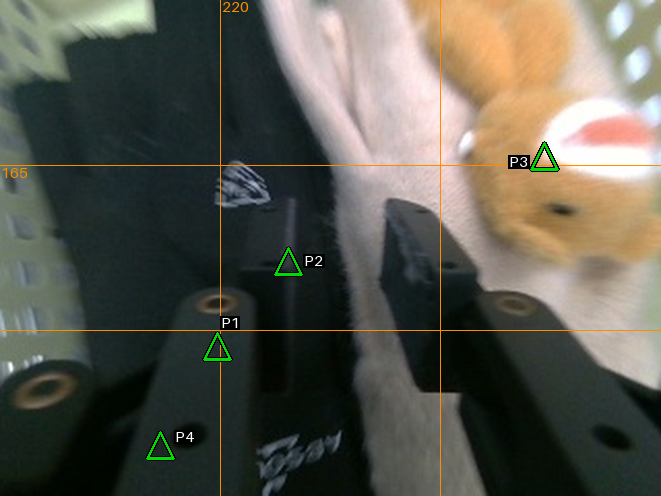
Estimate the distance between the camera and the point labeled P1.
6.7 cm.
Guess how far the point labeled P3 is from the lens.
12.9 cm.
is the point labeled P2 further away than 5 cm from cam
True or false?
True.
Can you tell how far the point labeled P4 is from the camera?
5.1 cm.
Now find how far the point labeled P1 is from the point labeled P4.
1.8 cm.
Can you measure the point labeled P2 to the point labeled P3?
8.8 cm.
